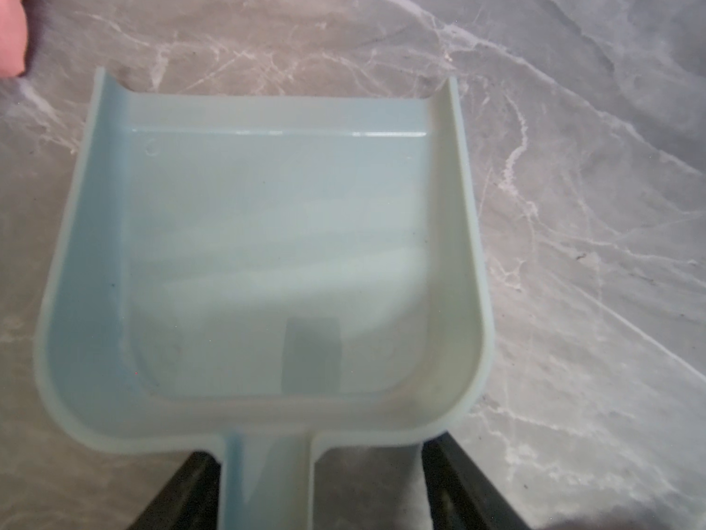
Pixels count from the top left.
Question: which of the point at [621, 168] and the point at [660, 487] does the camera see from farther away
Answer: the point at [621, 168]

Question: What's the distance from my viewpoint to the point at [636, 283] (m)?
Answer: 0.126 meters

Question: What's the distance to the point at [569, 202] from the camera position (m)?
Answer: 0.130 meters

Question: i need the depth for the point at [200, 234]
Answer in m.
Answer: 0.107 meters

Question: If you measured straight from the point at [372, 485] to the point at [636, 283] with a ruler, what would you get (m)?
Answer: 0.118 meters

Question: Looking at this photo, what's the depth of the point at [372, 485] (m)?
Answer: 0.100 meters

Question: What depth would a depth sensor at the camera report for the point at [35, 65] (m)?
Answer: 0.112 meters

